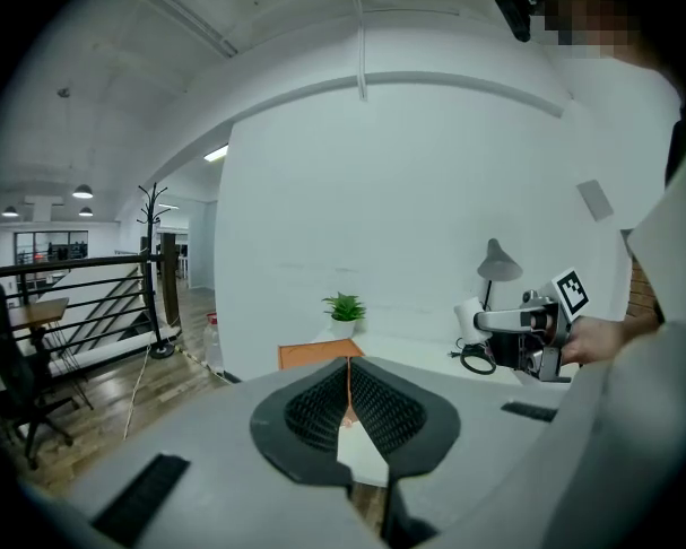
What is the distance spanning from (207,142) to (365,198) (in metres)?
4.316

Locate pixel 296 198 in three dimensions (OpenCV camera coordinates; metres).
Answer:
(-0.248, -0.408, 0.850)

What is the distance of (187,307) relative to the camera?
8.845ft

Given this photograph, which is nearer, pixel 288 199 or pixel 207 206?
pixel 288 199

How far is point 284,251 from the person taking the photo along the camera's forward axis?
90.1cm

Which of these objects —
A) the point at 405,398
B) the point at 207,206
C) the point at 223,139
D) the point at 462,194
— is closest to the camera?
the point at 405,398

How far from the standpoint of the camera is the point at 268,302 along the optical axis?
38.14 inches

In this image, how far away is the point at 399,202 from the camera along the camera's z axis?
0.706 metres

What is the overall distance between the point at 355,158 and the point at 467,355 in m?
1.021

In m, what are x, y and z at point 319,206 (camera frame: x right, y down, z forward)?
(-0.119, -0.344, 0.817)

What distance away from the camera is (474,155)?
57.7cm

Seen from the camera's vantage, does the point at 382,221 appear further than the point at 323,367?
Yes

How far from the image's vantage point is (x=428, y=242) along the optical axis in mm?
687

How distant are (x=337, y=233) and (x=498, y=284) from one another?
2.604 feet

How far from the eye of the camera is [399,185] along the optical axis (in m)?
0.698

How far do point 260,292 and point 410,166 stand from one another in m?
1.055

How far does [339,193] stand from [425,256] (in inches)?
19.63

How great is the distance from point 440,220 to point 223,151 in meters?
3.943

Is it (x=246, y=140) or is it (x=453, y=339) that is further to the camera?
(x=246, y=140)

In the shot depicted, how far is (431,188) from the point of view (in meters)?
0.658

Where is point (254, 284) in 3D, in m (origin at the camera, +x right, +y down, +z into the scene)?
(-0.544, 0.060, 0.988)

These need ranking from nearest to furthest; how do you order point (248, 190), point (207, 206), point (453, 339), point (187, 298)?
point (453, 339), point (248, 190), point (187, 298), point (207, 206)

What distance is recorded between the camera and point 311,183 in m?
0.818
